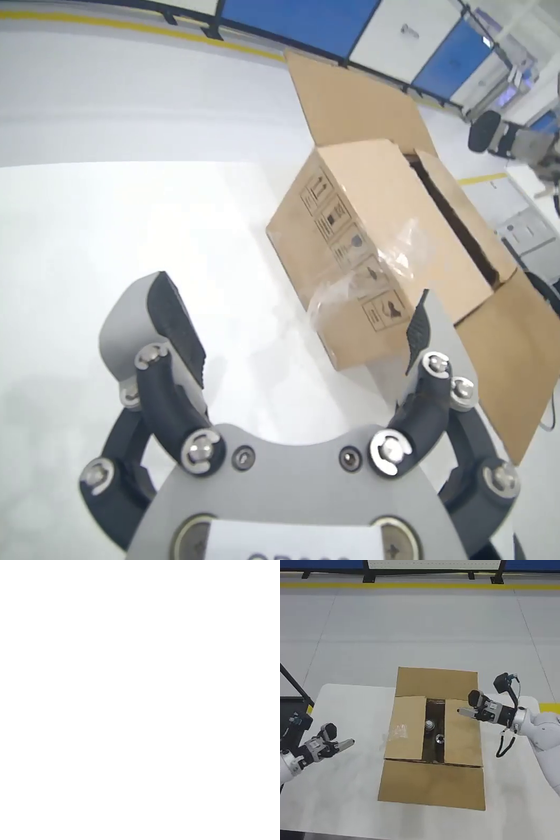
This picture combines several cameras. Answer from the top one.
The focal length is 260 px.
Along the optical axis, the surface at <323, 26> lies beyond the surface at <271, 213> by 1.632 meters.
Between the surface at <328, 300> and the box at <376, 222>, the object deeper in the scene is the surface at <328, 300>.
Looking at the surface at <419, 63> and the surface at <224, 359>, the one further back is the surface at <419, 63>.
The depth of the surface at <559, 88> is 0.271 meters.
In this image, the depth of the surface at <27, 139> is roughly 0.893 meters.
